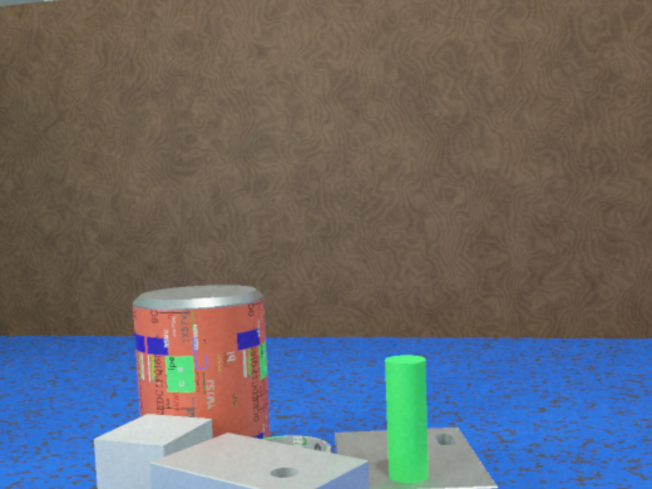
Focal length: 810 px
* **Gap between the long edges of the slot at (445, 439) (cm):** 1.0 centimetres
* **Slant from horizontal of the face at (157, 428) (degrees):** 0°
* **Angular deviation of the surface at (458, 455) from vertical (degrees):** 90°
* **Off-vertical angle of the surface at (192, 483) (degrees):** 0°
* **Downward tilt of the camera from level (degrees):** 4°
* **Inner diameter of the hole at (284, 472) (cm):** 1.2 centimetres
